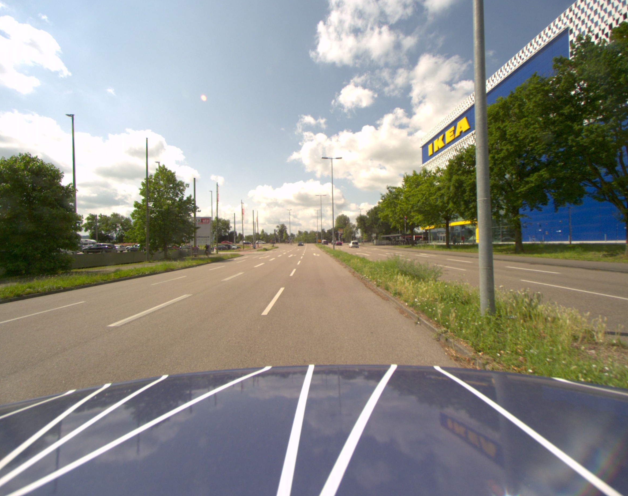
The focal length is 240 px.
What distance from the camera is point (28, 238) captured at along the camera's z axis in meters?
13.1

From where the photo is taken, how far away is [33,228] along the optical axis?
12.4 metres

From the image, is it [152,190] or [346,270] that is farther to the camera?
[152,190]

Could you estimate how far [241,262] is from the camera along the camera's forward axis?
75.7 feet

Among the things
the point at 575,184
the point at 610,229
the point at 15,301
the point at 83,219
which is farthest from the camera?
the point at 610,229

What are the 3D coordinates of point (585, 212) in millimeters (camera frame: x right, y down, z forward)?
(35354, -4697, 32114)

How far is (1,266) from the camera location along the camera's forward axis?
13.4m

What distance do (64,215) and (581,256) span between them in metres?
34.4

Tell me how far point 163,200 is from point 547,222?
5211 cm

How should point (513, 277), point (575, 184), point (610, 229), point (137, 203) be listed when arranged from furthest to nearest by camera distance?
point (610, 229) > point (137, 203) > point (575, 184) > point (513, 277)

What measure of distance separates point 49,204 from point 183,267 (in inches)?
312

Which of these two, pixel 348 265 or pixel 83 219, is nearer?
pixel 348 265

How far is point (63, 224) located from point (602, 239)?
52.5m

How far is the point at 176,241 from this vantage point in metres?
24.4

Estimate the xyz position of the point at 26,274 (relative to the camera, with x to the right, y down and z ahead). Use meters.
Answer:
(-15.99, 1.46, 13.45)

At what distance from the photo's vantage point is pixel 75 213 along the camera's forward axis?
13926 mm

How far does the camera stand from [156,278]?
13959mm

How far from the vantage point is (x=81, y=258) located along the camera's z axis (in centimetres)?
2235

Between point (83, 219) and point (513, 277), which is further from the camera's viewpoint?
point (83, 219)

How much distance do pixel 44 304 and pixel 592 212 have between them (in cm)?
5048

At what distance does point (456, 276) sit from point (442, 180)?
26.1 metres

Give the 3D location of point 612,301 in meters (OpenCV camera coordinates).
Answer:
(7.84, 1.39, 6.51)

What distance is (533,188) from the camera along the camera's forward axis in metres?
19.6
